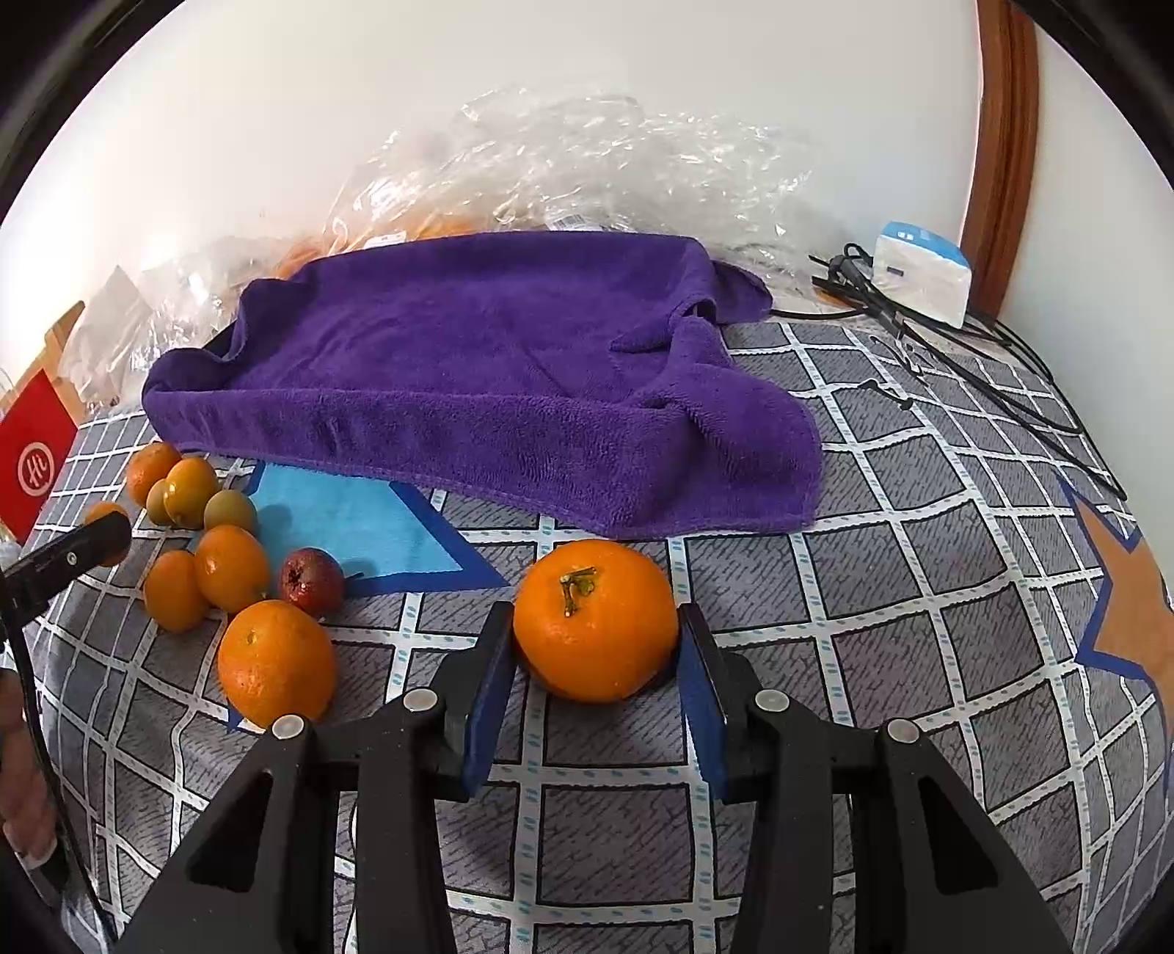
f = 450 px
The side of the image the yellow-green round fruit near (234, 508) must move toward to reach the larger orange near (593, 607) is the right.
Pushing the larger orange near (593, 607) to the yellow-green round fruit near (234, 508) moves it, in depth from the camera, farther
